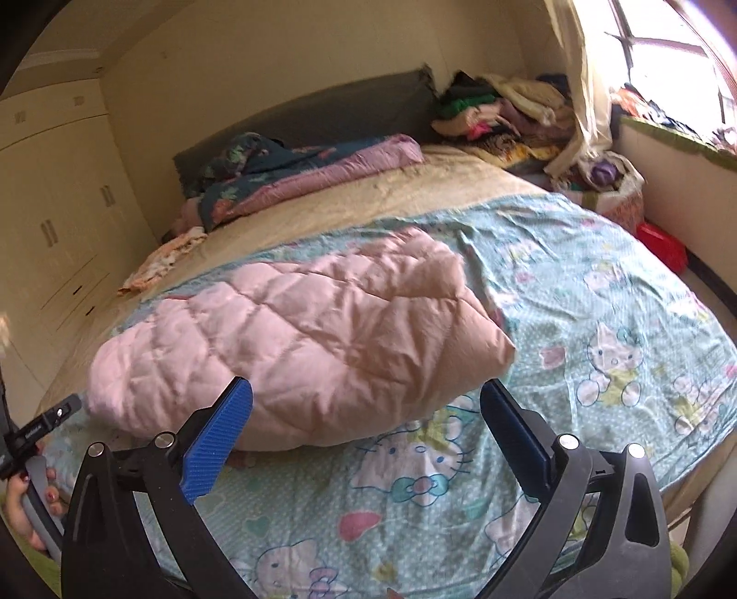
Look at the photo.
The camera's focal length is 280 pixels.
Say whether the surface at <596, 273> is located less than 500 millimetres from the camera that shot this. Yes or no?
Yes.
I need to know if the surface at <267, 272> is closer than 200 millimetres to the camera. Yes or no?
No.
Along the viewing direction, how far away is the surface at <142, 416> (mm)?
230 millimetres.
